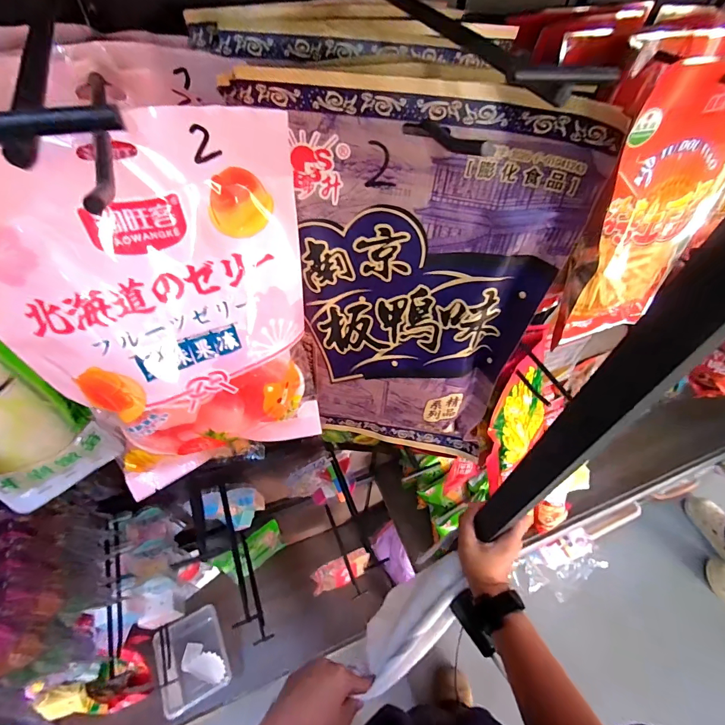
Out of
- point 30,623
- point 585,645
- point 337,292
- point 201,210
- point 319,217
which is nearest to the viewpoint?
point 201,210

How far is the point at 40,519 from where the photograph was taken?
1.250 ft

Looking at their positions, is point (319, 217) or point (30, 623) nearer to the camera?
point (319, 217)

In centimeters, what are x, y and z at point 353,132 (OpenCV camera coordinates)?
(-0.4, -11.9, 19.2)

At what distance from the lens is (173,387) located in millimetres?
222

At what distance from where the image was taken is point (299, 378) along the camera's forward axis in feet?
0.980

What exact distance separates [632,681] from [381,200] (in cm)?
140.7

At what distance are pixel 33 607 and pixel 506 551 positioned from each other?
0.487 metres

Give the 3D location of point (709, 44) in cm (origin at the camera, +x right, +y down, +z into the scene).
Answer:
(24.9, -22.8, 26.4)

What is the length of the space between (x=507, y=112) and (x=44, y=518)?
20.85 inches

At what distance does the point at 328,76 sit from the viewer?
0.177m

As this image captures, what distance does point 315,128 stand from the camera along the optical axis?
0.629ft

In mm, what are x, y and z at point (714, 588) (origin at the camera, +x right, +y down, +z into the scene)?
(1222, 785, 1286)

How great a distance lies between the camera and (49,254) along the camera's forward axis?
6.78 inches

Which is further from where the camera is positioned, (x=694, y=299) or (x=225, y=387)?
(x=225, y=387)

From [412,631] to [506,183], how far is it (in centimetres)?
52.8

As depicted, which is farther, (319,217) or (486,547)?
(486,547)

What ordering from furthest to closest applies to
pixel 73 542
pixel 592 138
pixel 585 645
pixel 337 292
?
pixel 585 645
pixel 73 542
pixel 337 292
pixel 592 138

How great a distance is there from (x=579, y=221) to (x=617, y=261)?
0.535 ft

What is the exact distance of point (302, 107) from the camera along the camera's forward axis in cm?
18.6

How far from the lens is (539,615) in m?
1.062

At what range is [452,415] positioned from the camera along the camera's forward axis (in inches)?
11.88

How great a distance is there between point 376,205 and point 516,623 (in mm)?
469
